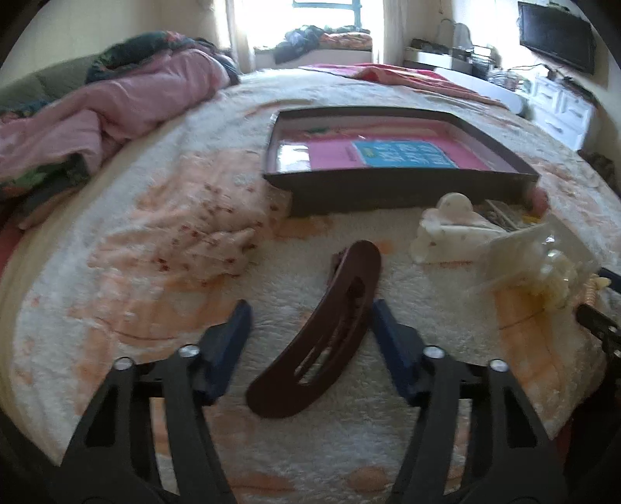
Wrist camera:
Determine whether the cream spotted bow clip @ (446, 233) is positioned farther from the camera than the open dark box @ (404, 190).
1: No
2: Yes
1
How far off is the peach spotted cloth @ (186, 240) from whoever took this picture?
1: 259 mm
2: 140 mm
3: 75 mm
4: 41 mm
2
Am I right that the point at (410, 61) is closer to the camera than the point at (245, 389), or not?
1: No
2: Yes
1
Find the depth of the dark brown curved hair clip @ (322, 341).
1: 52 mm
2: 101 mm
2
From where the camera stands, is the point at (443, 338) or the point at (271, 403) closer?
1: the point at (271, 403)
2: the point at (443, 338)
1
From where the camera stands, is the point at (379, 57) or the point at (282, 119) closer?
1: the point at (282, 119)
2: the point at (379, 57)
1
